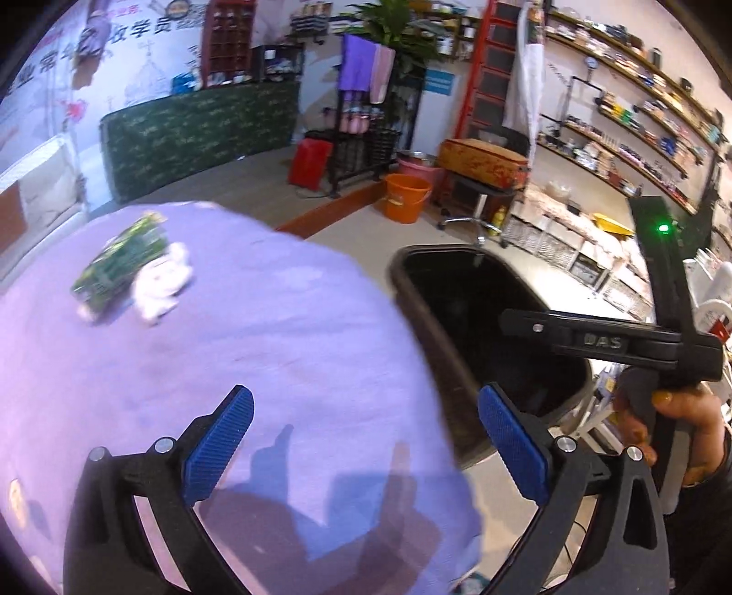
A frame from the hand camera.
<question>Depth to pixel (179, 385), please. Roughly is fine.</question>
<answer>I'd estimate 16 cm.</answer>
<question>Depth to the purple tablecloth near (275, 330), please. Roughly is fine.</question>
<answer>I'd estimate 20 cm.</answer>
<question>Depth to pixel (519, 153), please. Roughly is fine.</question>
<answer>I'd estimate 139 cm.</answer>
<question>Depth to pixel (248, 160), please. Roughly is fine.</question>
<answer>I'd estimate 203 cm.</answer>
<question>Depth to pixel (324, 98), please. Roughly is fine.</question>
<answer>I'd estimate 210 cm.</answer>
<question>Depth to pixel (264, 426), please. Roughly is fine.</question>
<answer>I'd estimate 15 cm.</answer>
